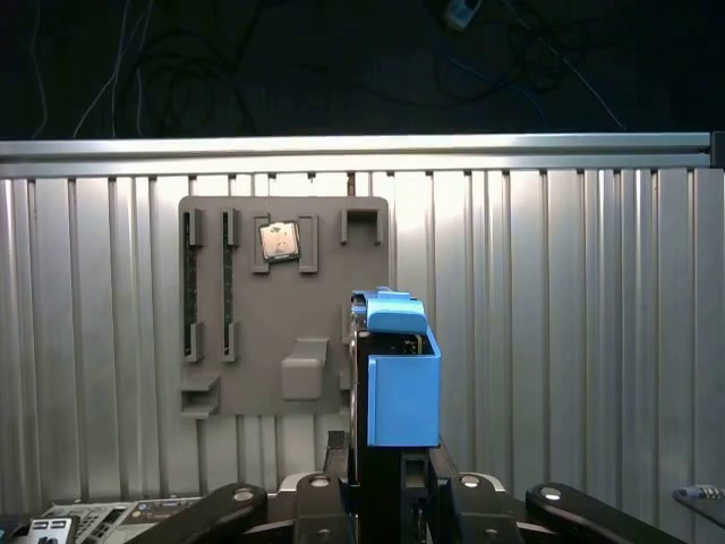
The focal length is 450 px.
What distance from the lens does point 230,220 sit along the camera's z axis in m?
0.422

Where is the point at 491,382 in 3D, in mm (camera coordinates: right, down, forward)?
(133, 109, 465)

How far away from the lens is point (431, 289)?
46.1cm

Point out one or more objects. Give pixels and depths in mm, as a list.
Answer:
- light-blue-framed rectangular disk (402, 391): 118 mm
- grey holder plate (289, 319): 449 mm

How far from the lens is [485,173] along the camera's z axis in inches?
18.22

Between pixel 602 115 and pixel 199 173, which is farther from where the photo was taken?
pixel 602 115

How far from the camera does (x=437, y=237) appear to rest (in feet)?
1.510

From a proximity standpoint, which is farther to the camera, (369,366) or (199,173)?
(199,173)

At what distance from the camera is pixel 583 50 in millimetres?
1281

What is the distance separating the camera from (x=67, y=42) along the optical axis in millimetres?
1257

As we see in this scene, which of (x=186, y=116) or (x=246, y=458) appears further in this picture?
(x=186, y=116)

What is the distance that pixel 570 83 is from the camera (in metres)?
1.283

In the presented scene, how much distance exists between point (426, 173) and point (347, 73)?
93.5cm

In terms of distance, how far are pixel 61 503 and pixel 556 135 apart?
631mm

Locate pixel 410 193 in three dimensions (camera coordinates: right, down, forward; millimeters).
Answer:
(49, -87, 458)

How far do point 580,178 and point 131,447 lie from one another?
0.541 metres

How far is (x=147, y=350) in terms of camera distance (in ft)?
1.481

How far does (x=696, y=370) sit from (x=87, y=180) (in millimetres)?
663
